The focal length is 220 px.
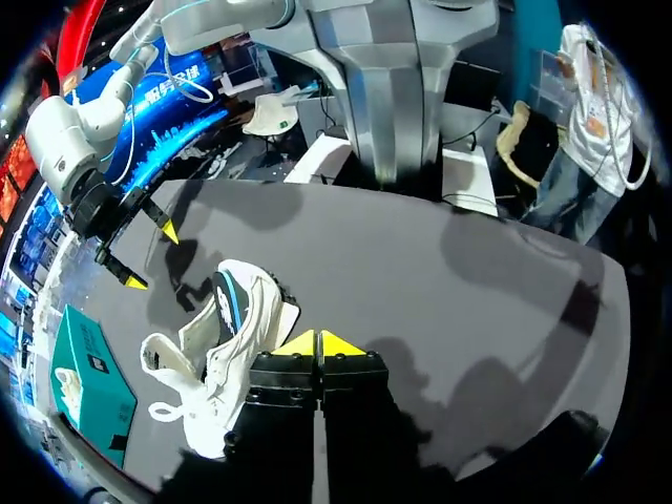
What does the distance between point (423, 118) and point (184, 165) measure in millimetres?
3272

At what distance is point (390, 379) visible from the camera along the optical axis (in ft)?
0.781

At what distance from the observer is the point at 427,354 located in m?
0.244

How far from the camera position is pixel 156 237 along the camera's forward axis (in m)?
0.518

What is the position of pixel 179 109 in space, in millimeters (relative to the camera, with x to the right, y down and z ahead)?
(-1514, -1432, 1523)

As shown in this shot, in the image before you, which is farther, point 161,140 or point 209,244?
point 161,140

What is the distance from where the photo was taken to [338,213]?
40.9 cm

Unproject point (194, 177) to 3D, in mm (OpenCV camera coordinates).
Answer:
(-1640, -897, 2268)

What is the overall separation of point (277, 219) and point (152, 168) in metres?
2.070

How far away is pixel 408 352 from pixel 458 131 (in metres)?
0.977

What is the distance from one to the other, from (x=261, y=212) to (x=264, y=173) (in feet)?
5.348

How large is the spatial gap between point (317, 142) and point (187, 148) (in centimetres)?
317.5

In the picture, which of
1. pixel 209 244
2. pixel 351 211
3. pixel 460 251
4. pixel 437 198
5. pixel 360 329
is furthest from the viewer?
pixel 437 198

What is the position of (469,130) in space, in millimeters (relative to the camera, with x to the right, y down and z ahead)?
(633, -539, 739)

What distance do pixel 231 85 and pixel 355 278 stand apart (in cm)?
499.6

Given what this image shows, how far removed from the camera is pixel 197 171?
7.769 feet

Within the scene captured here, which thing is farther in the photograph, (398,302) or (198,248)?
(198,248)

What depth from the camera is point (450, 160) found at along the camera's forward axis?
0.761 metres

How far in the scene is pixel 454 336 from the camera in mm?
247

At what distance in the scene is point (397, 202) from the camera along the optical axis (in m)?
0.396

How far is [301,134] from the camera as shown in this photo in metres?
2.095

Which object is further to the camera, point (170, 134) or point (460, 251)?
point (170, 134)

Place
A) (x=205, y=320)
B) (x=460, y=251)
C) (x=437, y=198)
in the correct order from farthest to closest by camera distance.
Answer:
1. (x=437, y=198)
2. (x=460, y=251)
3. (x=205, y=320)
